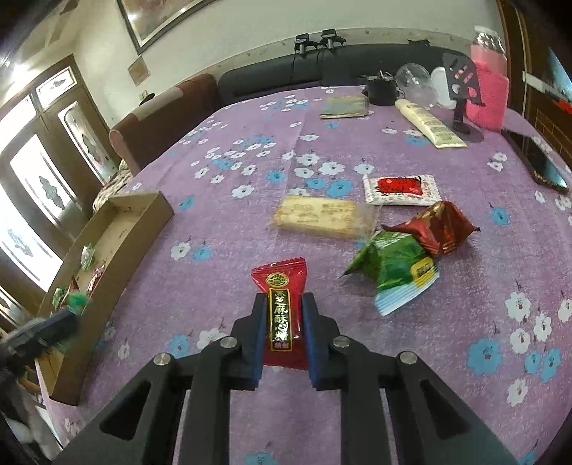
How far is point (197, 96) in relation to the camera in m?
1.309

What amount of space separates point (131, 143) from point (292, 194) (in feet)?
4.299

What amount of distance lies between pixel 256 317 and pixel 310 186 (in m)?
0.154

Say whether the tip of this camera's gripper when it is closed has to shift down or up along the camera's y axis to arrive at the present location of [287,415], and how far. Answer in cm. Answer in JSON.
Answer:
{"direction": "down", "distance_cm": 6.2}

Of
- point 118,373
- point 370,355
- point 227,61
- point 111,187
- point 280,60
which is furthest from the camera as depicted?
point 111,187

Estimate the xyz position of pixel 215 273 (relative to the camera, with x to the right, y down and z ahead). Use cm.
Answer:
(-5.9, 2.6, 17.7)

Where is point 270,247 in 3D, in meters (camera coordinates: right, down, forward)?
(-0.012, 0.005, 0.178)

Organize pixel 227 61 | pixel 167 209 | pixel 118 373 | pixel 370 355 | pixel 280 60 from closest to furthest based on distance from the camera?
pixel 370 355, pixel 118 373, pixel 167 209, pixel 280 60, pixel 227 61

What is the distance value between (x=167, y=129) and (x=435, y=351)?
1612 mm

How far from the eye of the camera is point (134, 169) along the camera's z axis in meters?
1.100

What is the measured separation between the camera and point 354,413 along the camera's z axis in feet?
0.145

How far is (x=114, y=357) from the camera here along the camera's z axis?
143 millimetres

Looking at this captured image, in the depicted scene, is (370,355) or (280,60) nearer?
(370,355)

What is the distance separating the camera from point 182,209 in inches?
10.19

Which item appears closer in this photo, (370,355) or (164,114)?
(370,355)

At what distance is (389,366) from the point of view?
6.4cm

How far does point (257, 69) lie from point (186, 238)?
58.38 inches

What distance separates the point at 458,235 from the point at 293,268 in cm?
11.7

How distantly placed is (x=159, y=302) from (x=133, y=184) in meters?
0.357

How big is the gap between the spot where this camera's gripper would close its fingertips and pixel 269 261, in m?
0.047

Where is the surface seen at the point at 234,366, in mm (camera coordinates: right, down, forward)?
(-18, 44, 67)

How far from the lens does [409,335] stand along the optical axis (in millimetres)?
106

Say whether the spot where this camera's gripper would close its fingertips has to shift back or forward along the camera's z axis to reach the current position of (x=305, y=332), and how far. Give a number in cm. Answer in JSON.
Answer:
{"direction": "back", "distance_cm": 3.8}

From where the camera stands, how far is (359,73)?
923mm

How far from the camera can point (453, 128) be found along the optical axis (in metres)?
0.225

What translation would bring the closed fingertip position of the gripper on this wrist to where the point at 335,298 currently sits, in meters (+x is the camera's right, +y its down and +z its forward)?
(0.031, 0.000, 0.007)

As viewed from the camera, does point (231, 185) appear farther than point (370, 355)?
Yes
